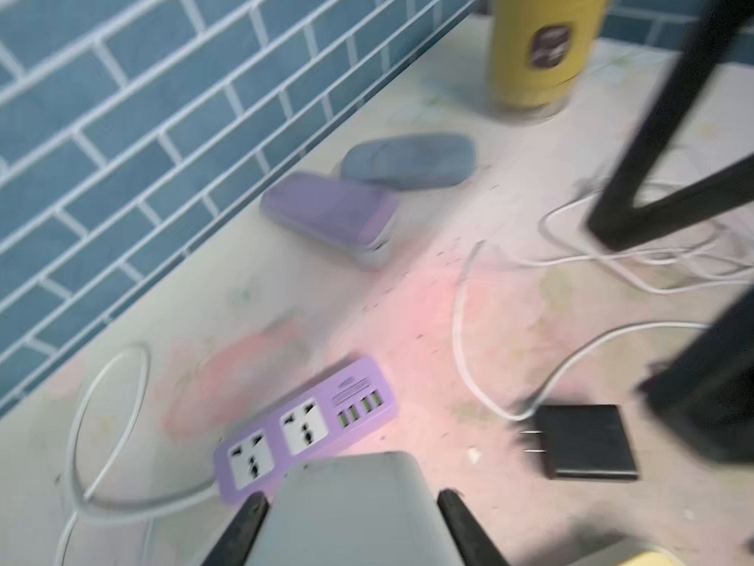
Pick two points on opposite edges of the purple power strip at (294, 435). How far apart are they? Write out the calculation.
Physical size ~ 15.4 cm
Opposite edges: (217, 482), (385, 381)
Size in the image = sqrt((385 - 217)**2 + (482 - 381)**2) = 196 px
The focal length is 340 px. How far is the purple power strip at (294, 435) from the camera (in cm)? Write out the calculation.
Distance = focal length * physical size / size in the image = 340 * 15.4 / 196 = 26.7 cm
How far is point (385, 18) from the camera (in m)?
0.461
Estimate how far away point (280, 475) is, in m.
0.262
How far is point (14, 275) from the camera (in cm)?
33.2
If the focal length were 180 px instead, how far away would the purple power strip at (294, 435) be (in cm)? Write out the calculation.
Distance = focal length * physical size / size in the image = 180 * 15.4 / 196 = 14.1 cm
